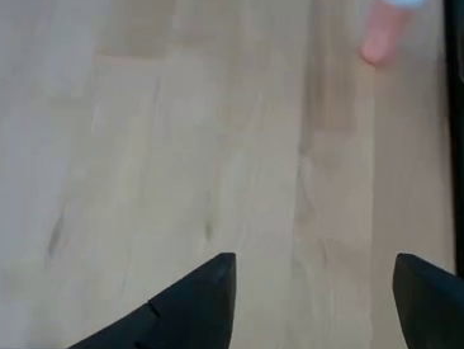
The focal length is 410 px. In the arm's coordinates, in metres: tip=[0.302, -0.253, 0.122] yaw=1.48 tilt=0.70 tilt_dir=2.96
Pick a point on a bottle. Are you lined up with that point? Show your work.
Bottle: pixel (398, 1)
Going straight down, the gripper lands at: (280, 318)
Error right in the picture: about 0.060 m
Error up in the picture: about 0.160 m
Picture right, in the arm's axes = (cos(yaw), sin(yaw)) = (cos(1.48), sin(1.48)) = (0.091, 0.996)
Picture up, in the arm's axes = (-sin(yaw), cos(yaw)) = (-0.996, 0.091)
Move = error right * picture right + error up * picture up = 0.060 * (0.091, 0.996) + 0.160 * (-0.996, 0.091) = (-0.154, 0.074) m
Target = tip + move = (0.302, -0.253) + (-0.154, 0.074) = (0.148, -0.179) m
Length of the move = sqrt((-0.154)^2 + 0.074^2) = 0.171 m
Lined up (within 0.02 m)? 0.171 >= 0.02, so no
